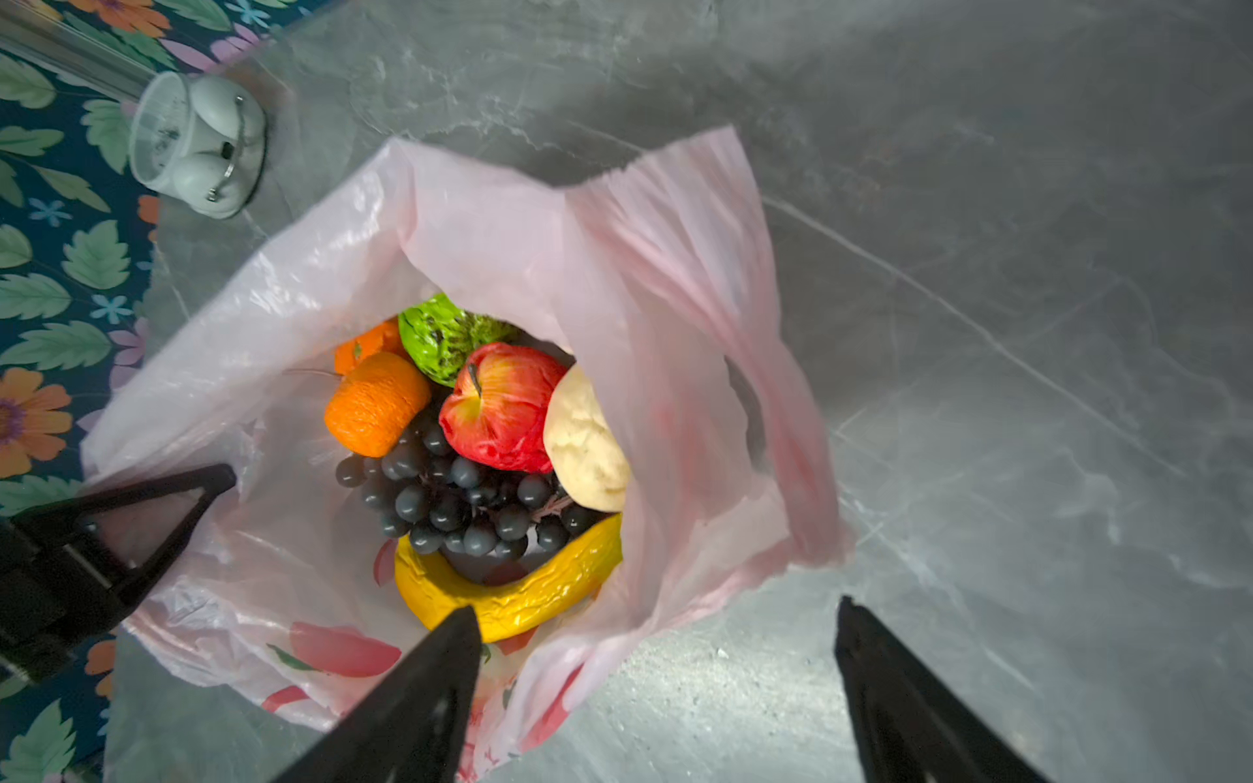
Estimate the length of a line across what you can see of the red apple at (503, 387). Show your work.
Physical span ≈ 5.9 cm
Edges: (492, 466), (510, 345)
Span in pixels = sqrt((510 - 492)^2 + (466 - 345)^2) = 122 px
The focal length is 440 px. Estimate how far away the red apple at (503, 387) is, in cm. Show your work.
Distance from the camera = focal length * physical span / span in pixels = 440 * 5.9 / 122 = 21.3 cm
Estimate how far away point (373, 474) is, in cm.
24.8
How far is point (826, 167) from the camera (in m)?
0.226
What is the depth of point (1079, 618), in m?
0.174
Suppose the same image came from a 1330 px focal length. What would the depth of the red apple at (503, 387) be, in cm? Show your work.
Distance from the camera = focal length * physical span / span in pixels = 1330 * 5.9 / 122 = 64.3 cm
